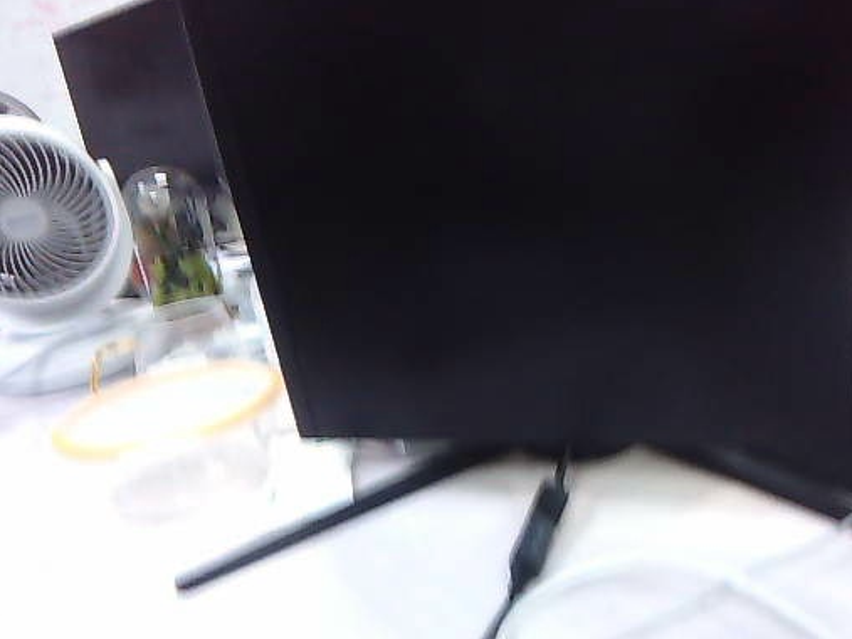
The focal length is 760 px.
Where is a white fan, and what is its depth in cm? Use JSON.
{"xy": [39, 246], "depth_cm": 85.0}
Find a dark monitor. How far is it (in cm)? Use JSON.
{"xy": [552, 204], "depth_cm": 41.8}
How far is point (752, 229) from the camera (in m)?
0.393
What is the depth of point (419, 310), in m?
0.471
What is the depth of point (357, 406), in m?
0.519
